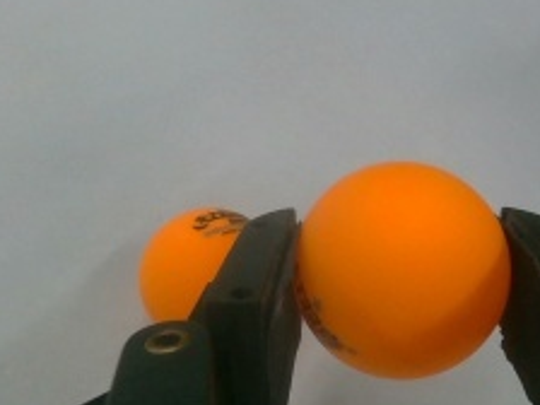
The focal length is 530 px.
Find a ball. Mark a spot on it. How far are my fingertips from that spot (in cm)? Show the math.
Where the fingertips would meet: pixel (392, 254), depth ≈ 11.4 cm
Ball: pixel (403, 268), depth ≈ 7.1 cm
Ahead = object depth - fingertip depth = 7.1 - 11.4 = -4.3 cm
Right of the fingertips ≈ -0.2 cm
Down from the fingertips ≈ -0.1 cm
Straight-line distance = √(ahead² + right² + down²) = √((-4.3)² + (-0.2)² + (-0.1)²) = 4.3 cm
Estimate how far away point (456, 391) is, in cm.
17.3
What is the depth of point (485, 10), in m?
0.321
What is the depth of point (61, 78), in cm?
21.0
